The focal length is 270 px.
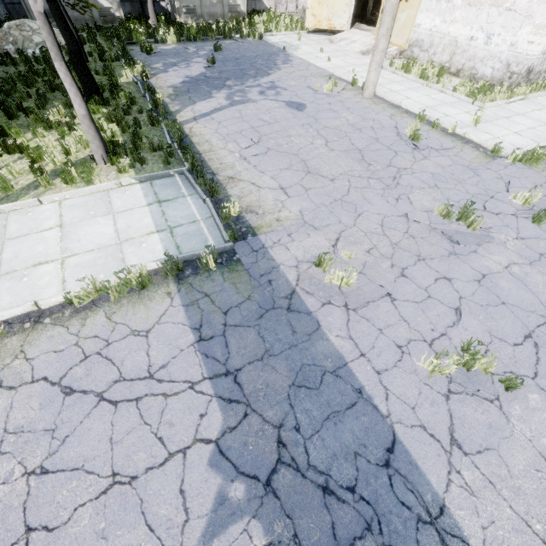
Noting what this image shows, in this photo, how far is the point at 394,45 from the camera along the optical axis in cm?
1606

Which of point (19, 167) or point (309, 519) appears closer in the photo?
point (309, 519)

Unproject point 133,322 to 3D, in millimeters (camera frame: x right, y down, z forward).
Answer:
(-2203, 775, 4312)

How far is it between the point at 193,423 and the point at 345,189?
6021 mm

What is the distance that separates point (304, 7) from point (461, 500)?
29.7 m

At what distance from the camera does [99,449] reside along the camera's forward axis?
3.22 meters

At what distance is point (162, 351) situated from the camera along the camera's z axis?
401cm

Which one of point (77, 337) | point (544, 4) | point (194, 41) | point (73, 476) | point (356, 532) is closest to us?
point (356, 532)

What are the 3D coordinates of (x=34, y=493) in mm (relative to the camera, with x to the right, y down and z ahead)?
(-2573, 2379, 2945)

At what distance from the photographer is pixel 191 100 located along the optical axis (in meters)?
10.5

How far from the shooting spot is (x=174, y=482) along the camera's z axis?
3.05 meters

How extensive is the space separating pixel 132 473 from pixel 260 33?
23.4 meters

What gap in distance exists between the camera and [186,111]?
386 inches

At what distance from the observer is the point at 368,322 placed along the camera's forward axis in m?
4.45

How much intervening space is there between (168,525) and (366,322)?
355 cm

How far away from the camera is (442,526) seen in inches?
114

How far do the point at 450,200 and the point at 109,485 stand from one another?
8343 mm

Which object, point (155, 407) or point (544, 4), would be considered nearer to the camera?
point (155, 407)

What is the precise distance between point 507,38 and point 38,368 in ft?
62.8

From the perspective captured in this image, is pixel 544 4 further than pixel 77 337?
Yes

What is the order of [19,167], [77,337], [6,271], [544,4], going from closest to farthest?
[77,337]
[6,271]
[19,167]
[544,4]

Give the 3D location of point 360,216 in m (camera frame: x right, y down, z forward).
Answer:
(2.00, -1.30, 6.24)

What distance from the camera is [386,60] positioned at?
15.4m
